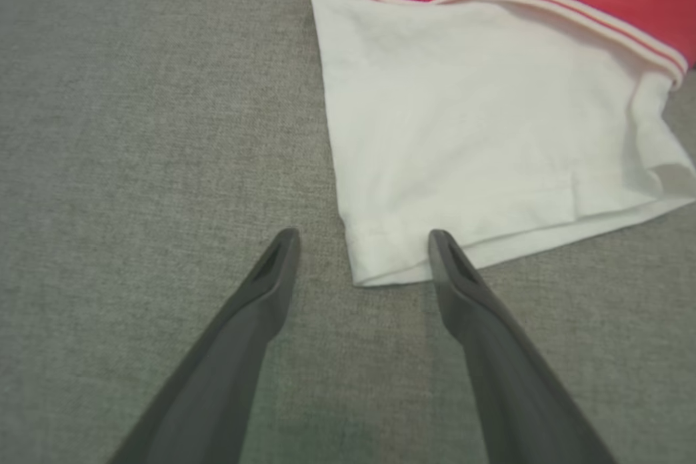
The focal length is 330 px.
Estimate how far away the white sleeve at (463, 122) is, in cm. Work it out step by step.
True size ≈ 13.3 cm
Opposite edges: (330, 141), (669, 95)
Size in the image = √((669 − 330)² + (141 − 95)²) = 342 px
Distance = focal length × true size ÷ size in the image = 330 × 13.3 ÷ 342 = 12.8 cm
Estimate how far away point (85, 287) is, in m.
0.10
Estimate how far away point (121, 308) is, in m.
0.10
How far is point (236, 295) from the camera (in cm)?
7.9
